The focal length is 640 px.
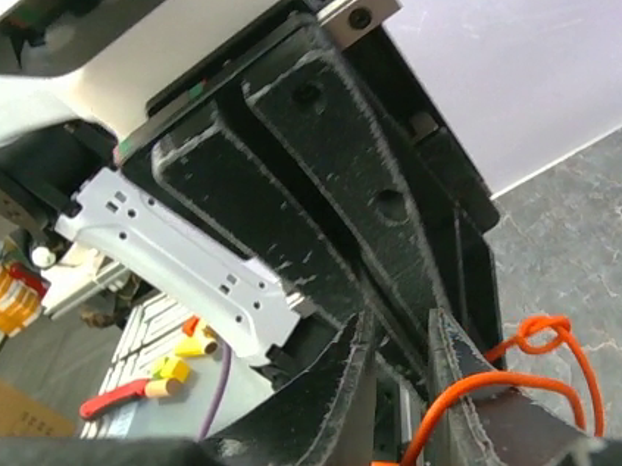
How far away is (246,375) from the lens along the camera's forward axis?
83.6 centimetres

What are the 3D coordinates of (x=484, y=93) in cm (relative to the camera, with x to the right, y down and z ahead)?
(20.9, -16.8, 74.5)

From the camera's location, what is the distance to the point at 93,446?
36 mm

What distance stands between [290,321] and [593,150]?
39.9cm

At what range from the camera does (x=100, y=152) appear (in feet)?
1.65

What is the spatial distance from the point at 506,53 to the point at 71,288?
113.5 centimetres

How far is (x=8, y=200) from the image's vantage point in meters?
0.48

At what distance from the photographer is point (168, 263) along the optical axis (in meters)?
0.51

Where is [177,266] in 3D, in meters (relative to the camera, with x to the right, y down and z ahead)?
(-0.101, 0.027, 0.512)

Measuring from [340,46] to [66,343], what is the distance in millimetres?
4053

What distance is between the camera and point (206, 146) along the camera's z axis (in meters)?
0.15

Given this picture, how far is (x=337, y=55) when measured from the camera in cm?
14.2

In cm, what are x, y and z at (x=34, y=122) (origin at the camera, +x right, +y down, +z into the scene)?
(-15.5, -6.3, 39.1)

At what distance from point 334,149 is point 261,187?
0.065 feet

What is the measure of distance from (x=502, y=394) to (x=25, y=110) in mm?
358

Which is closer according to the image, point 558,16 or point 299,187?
point 299,187

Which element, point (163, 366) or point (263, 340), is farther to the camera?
point (163, 366)

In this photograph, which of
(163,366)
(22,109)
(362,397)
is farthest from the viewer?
(163,366)

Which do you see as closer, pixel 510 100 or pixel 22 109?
pixel 22 109

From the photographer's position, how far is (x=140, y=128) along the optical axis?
16.3 cm

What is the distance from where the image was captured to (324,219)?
0.529 feet

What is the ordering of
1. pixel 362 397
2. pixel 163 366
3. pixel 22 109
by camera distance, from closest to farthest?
pixel 362 397
pixel 22 109
pixel 163 366

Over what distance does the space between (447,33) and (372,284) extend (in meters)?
0.61
